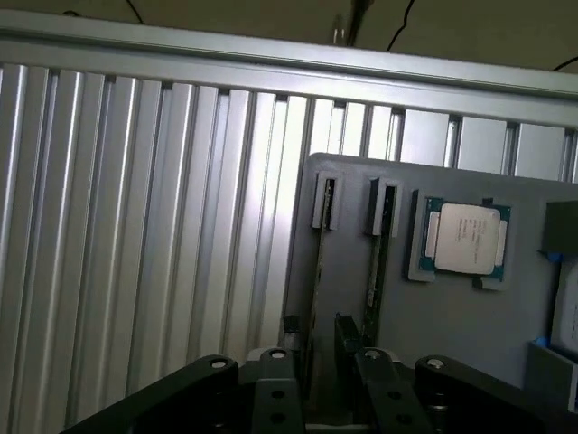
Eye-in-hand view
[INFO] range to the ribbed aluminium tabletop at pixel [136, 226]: 24.6 centimeters
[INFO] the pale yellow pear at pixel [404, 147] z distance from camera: No pale yellow pear in view
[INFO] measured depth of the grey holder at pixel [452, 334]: 23.4 centimeters
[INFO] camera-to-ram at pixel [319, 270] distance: 22.5 centimeters
